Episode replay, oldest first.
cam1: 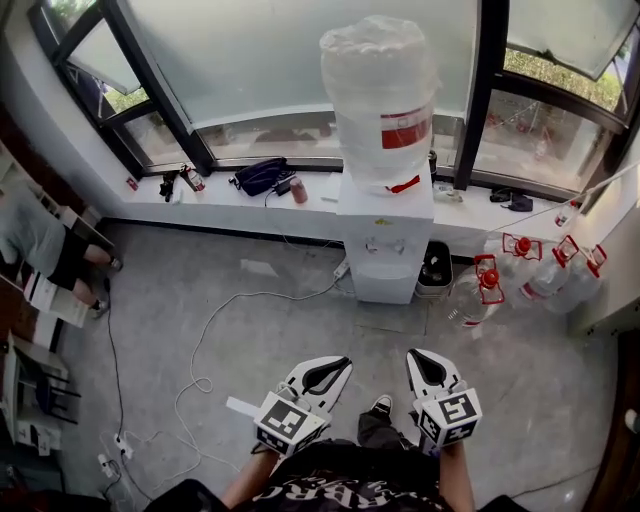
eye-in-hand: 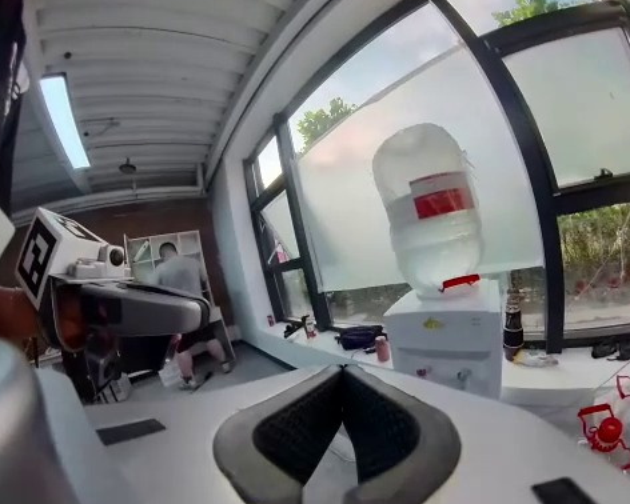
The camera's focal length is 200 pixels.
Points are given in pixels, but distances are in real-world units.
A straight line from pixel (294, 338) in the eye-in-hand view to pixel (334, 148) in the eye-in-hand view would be 166.7 cm long.
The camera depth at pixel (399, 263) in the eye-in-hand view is 55.6 cm.
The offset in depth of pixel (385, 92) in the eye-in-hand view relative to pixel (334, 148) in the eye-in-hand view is -42.4 cm.
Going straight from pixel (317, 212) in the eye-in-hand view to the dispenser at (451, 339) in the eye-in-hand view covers 153.6 cm.
